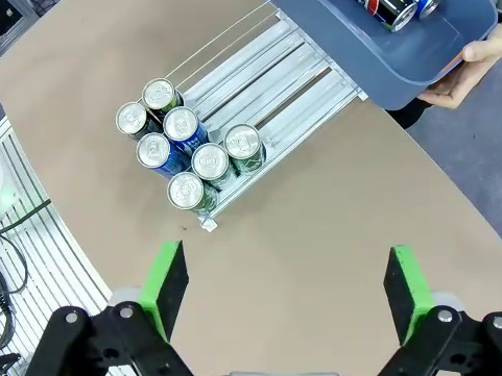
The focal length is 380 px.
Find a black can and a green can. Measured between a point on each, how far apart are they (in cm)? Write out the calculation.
Black can: pixel (383, 0), depth ≈ 43.7 cm
Green can: pixel (244, 146), depth ≈ 51.4 cm
Gap in the image plane ≈ 25.7 cm
Depth gap = 51.4 - 43.7 = 7.7 cm
Total distance = √(gap in the image plane² + depth gap²) = √(25.7² + 7.7²) = 26.8 cm
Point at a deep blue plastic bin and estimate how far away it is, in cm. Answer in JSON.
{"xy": [381, 66], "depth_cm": 38.4}
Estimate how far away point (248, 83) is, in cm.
68.3
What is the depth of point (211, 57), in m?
0.703
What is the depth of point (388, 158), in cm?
65.3
